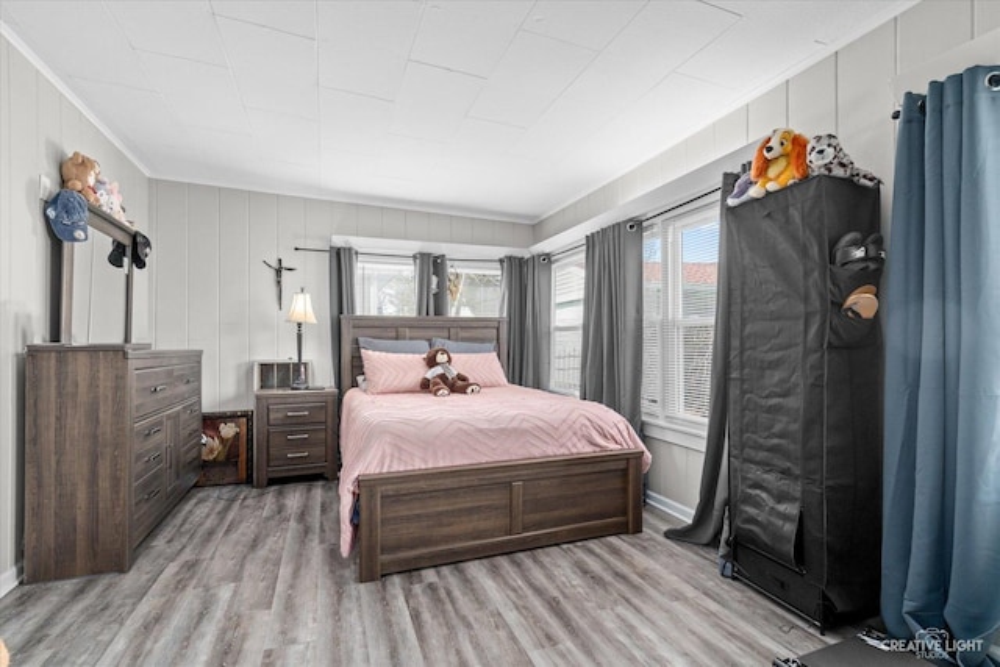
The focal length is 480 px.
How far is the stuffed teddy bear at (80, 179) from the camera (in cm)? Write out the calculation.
Endpoints: (74, 152), (98, 204)
Physical size ≈ 31.5 cm
Size in pixels = √((98 - 74)² + (204 - 152)²) = 57 px
Distance from the camera = focal length × physical size / size in pixels = 480 × 31.5 / 57 = 265.3 cm
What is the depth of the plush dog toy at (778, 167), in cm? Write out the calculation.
Endpoints: (778, 128), (778, 189)
Physical size ≈ 26.5 cm
Size in pixels = 189 - 128 = 61 px
Distance from the camera = focal length × physical size / size in pixels = 480 × 26.5 / 61 = 208.5 cm
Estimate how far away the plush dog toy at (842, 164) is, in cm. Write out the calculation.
Endpoints: (807, 165), (880, 178)
Physical size ≈ 29.8 cm
Size in pixels = √((880 - 807)² + (178 - 165)²) = 74 px
Distance from the camera = focal length × physical size / size in pixels = 480 × 29.8 / 74 = 193.3 cm
